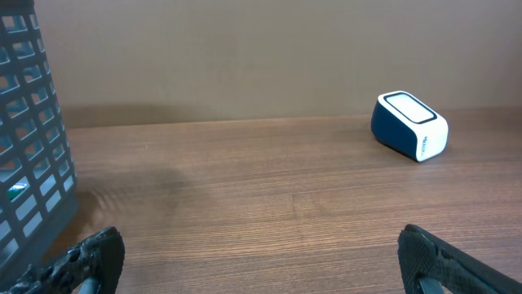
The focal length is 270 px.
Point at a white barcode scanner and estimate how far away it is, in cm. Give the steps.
Location: (409, 126)
Edge pixels: (374, 108), (445, 143)
Size in the image = √((445 - 374)² + (143 - 108)²) = 79 px
Real size ≈ 13.7 cm
Distance from the camera = focal length · real size / size in the image = 270 · 13.7 / 79 = 46.8 cm
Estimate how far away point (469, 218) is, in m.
0.343
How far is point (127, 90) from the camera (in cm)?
59.0
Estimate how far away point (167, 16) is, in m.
0.524
